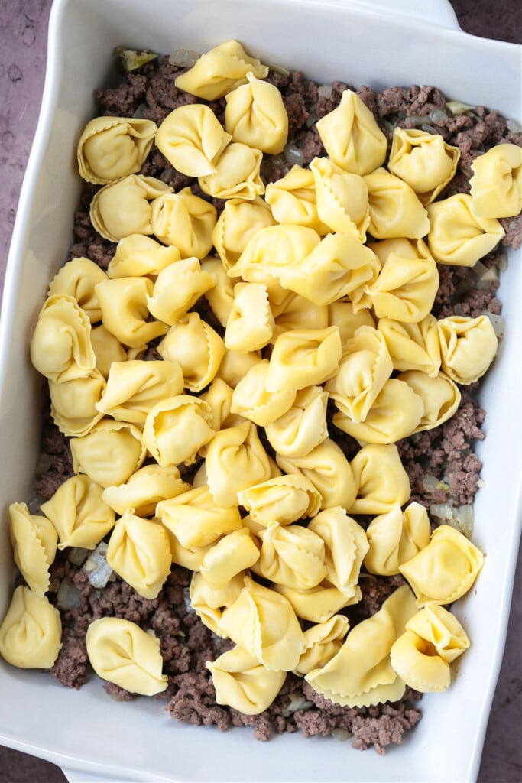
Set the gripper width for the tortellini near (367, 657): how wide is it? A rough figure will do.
Looks like 3 centimeters.

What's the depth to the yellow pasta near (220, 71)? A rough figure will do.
Estimated at 58 centimeters.

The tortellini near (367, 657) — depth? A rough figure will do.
The camera is 57 centimeters from the tortellini near (367, 657).

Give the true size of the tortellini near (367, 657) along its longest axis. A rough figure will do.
Estimated 6 centimeters.

